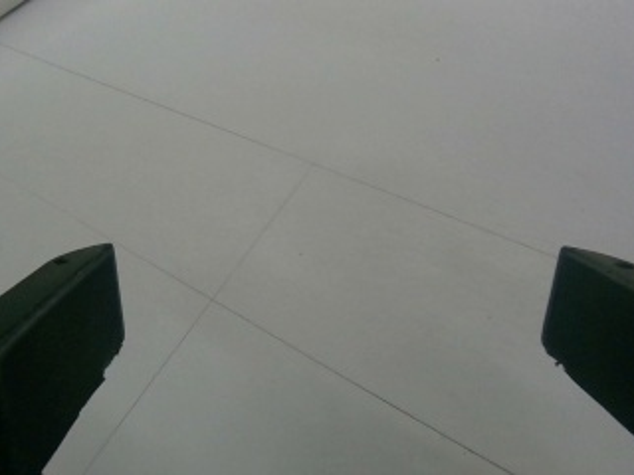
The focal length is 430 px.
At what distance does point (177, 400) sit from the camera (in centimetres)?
17.7

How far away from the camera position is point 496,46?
0.275 m

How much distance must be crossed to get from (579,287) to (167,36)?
326 millimetres

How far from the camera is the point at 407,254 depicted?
205 millimetres

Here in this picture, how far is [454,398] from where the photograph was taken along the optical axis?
170 millimetres

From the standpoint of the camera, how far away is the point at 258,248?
21.3 centimetres

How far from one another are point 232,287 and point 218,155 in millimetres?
87

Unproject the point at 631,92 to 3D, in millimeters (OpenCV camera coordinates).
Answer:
(171, -80, 245)

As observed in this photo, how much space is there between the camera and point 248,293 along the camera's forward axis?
0.658 feet

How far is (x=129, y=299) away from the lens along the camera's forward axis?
20.4 centimetres

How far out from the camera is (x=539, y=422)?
0.164m

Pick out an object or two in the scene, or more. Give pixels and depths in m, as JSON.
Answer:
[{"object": "table", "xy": [367, 119], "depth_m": 0.252}]

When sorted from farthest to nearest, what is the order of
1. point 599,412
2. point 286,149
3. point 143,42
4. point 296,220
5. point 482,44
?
point 143,42 > point 482,44 > point 286,149 > point 296,220 > point 599,412

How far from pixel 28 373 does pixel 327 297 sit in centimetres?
14.4

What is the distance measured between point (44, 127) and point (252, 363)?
0.724 feet

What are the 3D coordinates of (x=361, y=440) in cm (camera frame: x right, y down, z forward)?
(1.7, 7.7, 16.5)

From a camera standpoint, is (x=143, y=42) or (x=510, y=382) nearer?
(x=510, y=382)

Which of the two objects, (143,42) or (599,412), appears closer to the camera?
(599,412)
